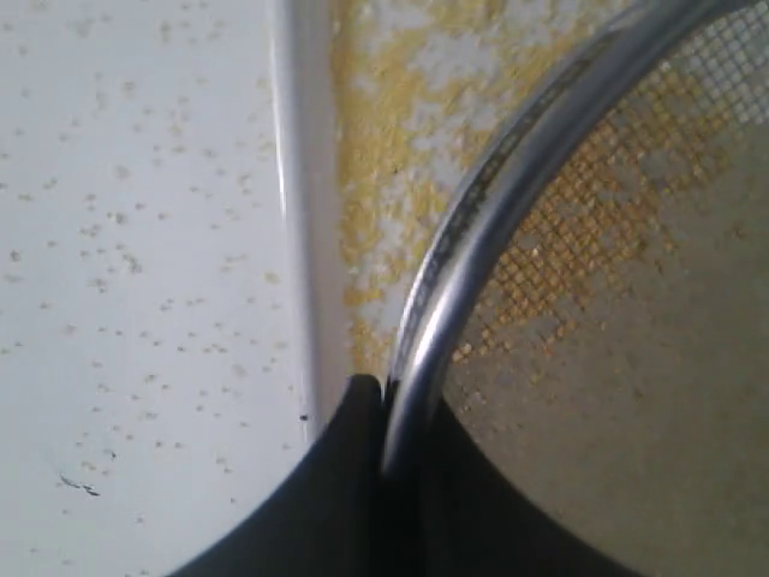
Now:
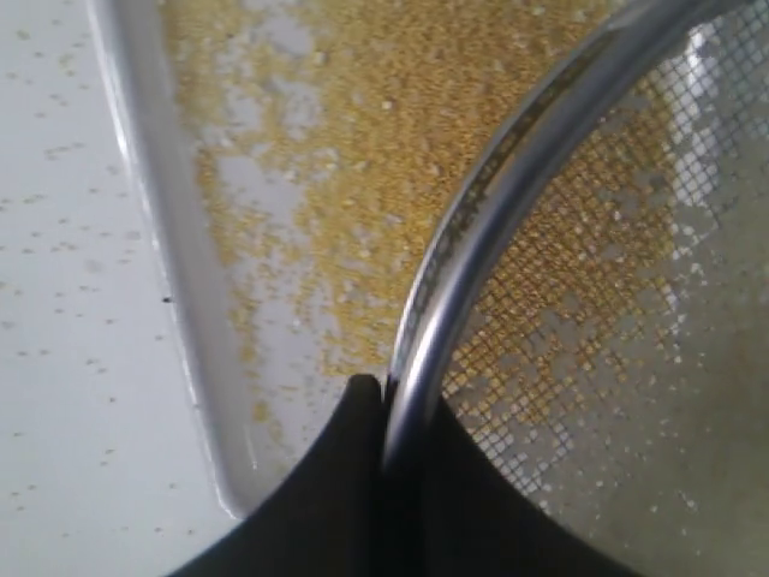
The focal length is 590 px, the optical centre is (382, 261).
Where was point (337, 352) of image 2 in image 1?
hidden
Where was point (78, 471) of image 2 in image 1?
hidden
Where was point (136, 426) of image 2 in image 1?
hidden
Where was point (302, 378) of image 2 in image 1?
hidden
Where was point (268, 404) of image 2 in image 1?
hidden
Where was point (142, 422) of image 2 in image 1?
hidden
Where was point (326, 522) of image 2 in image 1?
on the gripper
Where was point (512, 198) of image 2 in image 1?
on the gripper
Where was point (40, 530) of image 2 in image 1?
out of view
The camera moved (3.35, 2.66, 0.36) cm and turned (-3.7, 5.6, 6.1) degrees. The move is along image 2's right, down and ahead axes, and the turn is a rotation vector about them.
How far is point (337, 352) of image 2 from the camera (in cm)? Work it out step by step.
In image 1: hidden, so can't triangulate
Estimated depth: about 21.2 cm
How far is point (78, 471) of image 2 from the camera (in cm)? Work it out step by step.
In image 1: hidden, so can't triangulate
Estimated depth: about 21.1 cm
